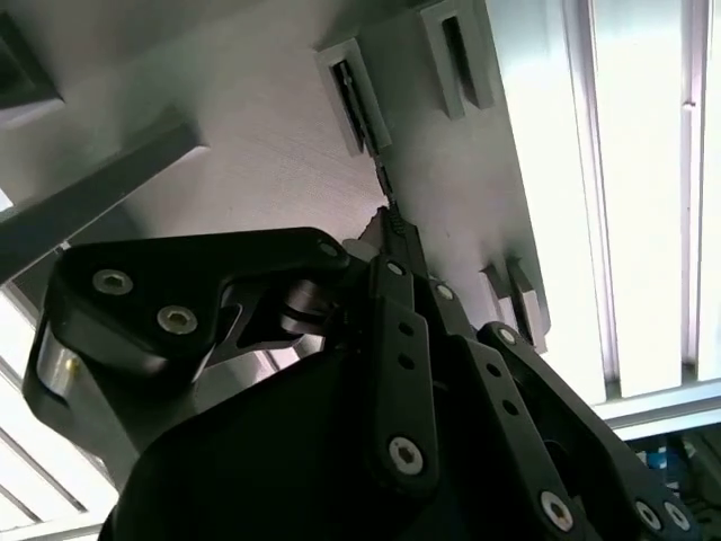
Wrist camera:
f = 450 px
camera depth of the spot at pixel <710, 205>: 19.1 centimetres
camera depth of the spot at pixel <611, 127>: 17.5 centimetres
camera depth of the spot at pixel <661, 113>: 17.3 centimetres
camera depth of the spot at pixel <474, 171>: 18.0 centimetres
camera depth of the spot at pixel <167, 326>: 7.4 centimetres
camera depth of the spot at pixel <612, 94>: 17.0 centimetres
